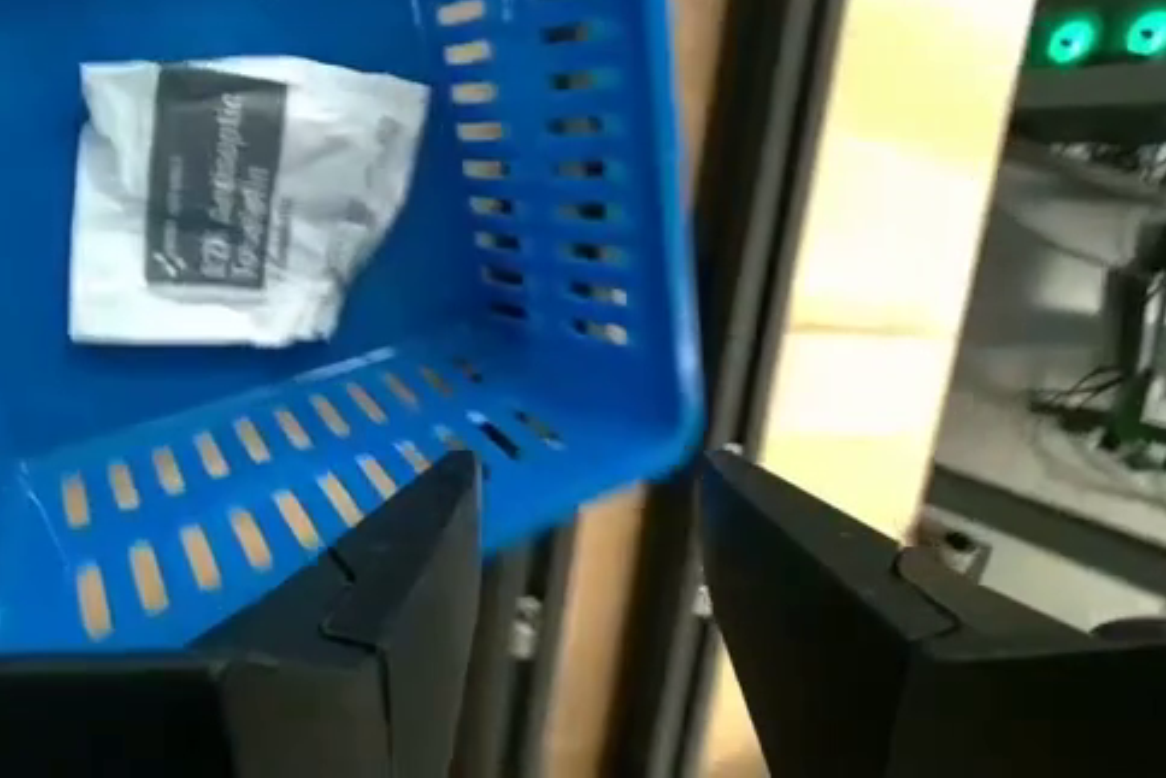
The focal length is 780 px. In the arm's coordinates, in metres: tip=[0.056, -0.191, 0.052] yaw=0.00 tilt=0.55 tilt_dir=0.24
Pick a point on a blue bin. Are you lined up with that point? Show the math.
Blue bin: at (222, 441)
Spot straight below the gripper: (460, 395)
Offset right in the picture ~ -0.041 m
Offset up in the picture ~ -0.006 m
Picture right, in the arm's axes = (cos(yaw), sin(yaw)) = (cos(0.00), sin(0.00)) = (1.000, 0.000)
Picture up, in the arm's axes = (-sin(yaw), cos(yaw)) = (0.000, 1.000)
Move = offset right * picture right + offset up * picture up = -0.041 * (1.000, 0.000) + (-0.006) * (0.000, 1.000) = (-0.041, -0.006) m
Goal = tip + move = (0.056, -0.191) + (-0.041, -0.006) = (0.015, -0.197) m
Distance to move = sqrt((-0.041)**2 + (-0.006)**2) = 0.041 m
Lined up (within 0.02 m)? 0.041 >= 0.02, so no
